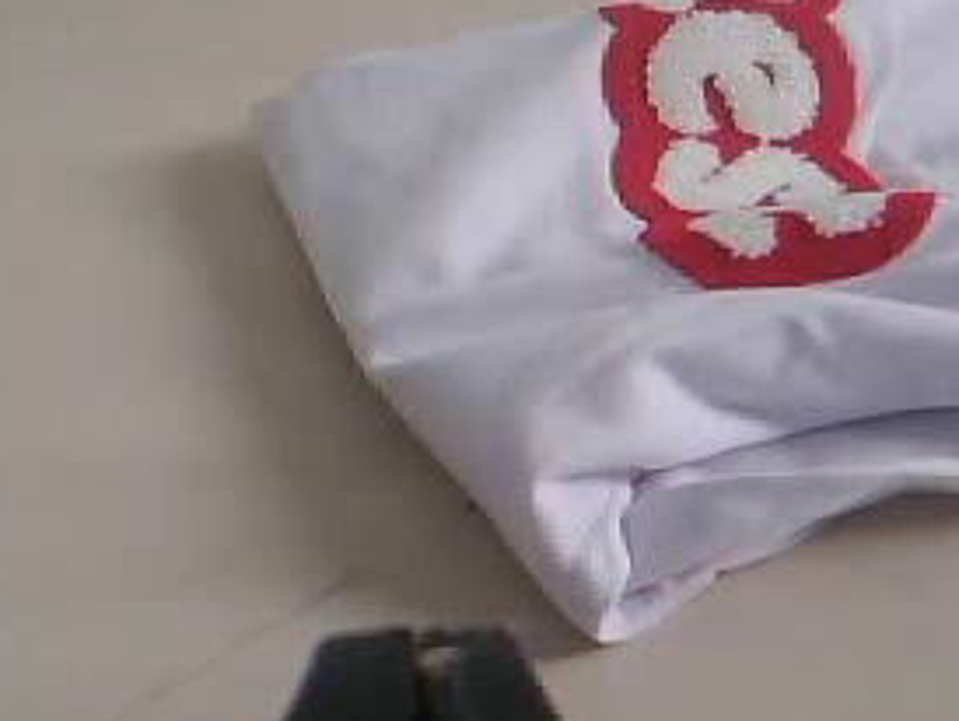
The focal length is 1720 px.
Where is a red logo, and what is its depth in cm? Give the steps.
Position in the image: (733, 89)
Edge pixels: (614, 165), (854, 116)
Span in the image = √((854 - 614)² + (165 - 116)²) = 245 px
Actual span ≈ 6.8 cm
Depth = focal length · actual span / span in the image = 1720 · 6.8 / 245 = 47.7 cm
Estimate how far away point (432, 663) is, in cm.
10.9
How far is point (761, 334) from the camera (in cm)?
36.6
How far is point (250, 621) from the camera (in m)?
0.359
